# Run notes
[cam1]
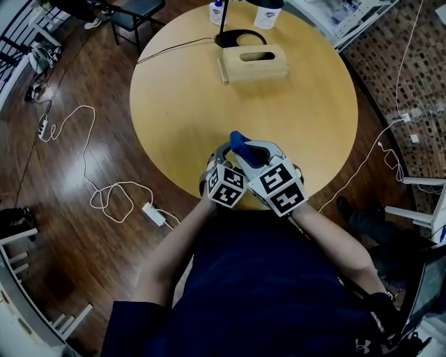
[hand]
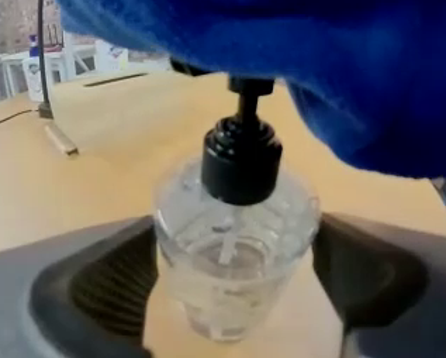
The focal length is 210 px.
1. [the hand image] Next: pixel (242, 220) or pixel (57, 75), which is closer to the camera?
pixel (242, 220)
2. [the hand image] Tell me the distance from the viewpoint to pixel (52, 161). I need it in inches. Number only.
10.1
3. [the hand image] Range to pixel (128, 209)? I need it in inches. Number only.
8.6
